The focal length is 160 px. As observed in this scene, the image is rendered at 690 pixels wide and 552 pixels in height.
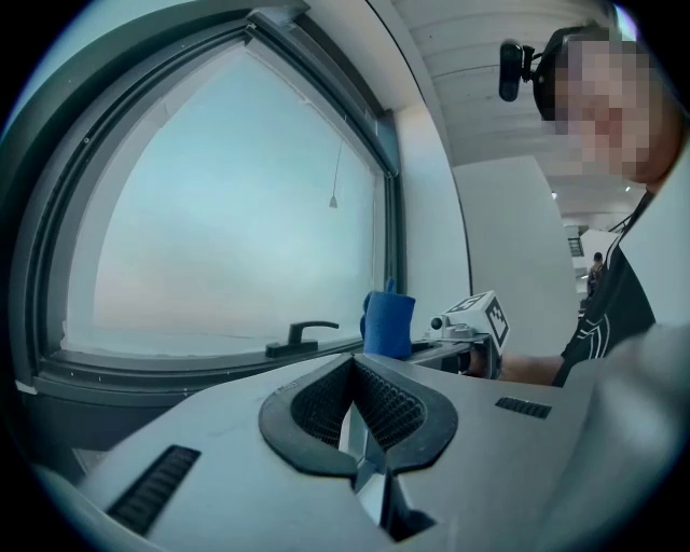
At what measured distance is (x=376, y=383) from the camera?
79 millimetres

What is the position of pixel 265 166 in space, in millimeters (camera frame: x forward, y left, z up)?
(285, 175, 225)

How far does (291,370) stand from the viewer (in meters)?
0.080

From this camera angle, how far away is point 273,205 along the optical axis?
0.304 m

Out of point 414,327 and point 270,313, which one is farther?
point 414,327

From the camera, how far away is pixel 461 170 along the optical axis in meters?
0.564

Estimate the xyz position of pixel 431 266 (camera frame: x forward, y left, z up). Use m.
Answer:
(0.602, -0.327, 0.026)

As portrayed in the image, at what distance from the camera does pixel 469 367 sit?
0.139 meters

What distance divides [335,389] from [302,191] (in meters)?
0.403

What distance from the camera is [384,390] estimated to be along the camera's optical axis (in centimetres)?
7.3

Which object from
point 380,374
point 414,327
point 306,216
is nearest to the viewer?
point 380,374

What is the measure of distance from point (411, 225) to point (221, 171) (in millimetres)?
678

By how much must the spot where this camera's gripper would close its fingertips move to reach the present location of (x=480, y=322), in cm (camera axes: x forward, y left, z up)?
(4.1, -14.0, -0.3)

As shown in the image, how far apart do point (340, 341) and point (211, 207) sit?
412 mm

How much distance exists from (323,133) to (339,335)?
2.057ft

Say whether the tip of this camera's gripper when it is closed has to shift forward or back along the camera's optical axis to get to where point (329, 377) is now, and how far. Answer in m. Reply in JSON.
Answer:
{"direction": "back", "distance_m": 0.030}

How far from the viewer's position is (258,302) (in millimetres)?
272

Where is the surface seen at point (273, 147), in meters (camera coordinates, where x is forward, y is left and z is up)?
(0.293, 0.170, 0.284)

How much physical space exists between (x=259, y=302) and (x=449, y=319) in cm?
30.7

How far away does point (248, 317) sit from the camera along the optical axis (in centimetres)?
25.3

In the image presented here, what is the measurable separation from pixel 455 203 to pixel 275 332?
0.757 m

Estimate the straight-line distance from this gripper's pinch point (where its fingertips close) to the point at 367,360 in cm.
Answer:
1.5

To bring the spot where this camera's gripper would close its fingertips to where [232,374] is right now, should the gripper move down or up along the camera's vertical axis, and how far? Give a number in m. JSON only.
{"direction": "down", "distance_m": 0.089}

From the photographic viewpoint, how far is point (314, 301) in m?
0.382

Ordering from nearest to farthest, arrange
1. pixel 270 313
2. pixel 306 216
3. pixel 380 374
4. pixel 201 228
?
pixel 380 374, pixel 201 228, pixel 270 313, pixel 306 216

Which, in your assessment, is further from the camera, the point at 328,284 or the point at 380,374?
the point at 328,284

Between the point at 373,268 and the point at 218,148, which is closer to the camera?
the point at 218,148
